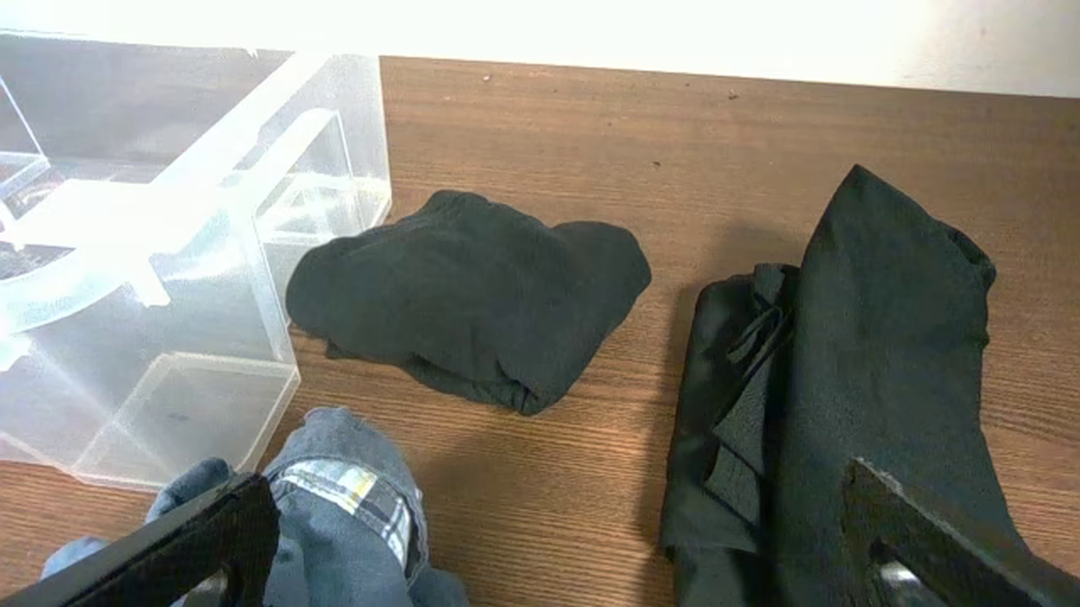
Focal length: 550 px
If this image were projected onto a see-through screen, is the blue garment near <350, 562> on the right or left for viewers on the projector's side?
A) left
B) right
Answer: A) left
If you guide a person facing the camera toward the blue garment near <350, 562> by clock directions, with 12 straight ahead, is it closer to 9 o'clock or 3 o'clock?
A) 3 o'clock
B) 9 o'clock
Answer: A) 3 o'clock
